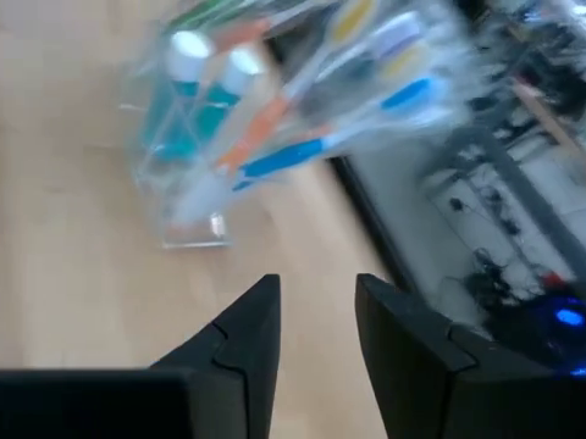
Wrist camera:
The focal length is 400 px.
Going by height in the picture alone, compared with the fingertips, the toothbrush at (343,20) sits higher.
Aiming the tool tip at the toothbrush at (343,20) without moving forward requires 0.7 in right and 3.1 in up.
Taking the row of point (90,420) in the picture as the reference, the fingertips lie above it.
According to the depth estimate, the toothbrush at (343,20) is 7.1 in from the camera.
